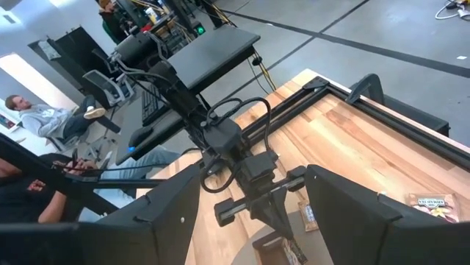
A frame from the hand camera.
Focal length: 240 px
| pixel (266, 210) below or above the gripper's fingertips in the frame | below |
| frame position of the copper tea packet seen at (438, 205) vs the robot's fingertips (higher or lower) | lower |
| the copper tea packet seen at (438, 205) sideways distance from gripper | right by 31.4 centimeters |
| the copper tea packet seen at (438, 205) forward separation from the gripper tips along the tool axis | 21.4 centimeters |
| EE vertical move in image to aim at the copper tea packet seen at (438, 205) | down |
